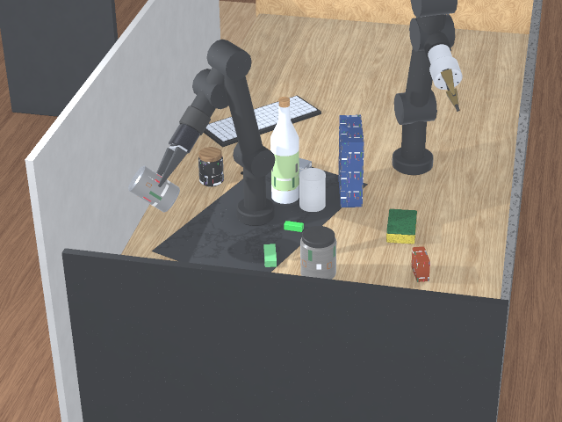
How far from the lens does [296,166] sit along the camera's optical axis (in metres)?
3.412

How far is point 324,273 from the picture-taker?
3.124m

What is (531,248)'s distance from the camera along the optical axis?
4.428 meters

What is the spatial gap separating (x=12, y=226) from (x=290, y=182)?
1.540 m

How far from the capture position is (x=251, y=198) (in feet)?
10.962

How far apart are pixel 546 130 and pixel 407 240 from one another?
205.2 centimetres

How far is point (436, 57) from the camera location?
325.5 cm

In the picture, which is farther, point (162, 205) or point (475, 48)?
point (475, 48)

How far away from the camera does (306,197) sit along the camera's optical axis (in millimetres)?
3399

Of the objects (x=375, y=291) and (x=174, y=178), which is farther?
(x=174, y=178)

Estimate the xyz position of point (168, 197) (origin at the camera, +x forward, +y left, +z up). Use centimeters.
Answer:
(312.3, 27.9, 3.4)

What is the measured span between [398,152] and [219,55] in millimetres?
754

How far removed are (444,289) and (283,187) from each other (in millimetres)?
569

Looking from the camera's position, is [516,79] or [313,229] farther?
[516,79]

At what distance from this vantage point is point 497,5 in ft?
14.239

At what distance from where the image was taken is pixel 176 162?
3.109 meters

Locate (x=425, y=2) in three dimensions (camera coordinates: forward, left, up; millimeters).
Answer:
(3202, -366, 529)
